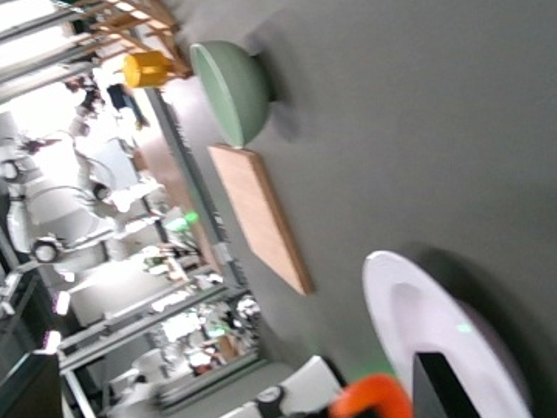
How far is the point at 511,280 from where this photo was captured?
382mm

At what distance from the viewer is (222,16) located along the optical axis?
28.65 inches

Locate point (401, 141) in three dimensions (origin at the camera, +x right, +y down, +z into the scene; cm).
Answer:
(8.9, -4.9, 43.5)

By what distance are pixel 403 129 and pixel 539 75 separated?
0.499 feet

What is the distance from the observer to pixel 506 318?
0.409 m

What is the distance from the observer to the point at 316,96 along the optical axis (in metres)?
0.550

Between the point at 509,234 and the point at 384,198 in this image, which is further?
the point at 384,198

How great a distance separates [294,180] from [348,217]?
144mm

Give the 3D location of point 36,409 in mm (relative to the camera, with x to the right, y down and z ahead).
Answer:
(-55, 45, 138)

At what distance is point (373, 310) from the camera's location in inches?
21.78

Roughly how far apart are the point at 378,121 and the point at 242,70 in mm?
243

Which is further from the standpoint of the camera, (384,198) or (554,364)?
(384,198)

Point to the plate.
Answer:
(446,328)

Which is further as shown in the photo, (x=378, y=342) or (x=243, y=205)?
(x=243, y=205)

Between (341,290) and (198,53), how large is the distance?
34.2 centimetres

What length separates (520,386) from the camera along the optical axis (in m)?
0.389

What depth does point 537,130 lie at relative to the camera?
295 millimetres

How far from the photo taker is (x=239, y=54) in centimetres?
66.1
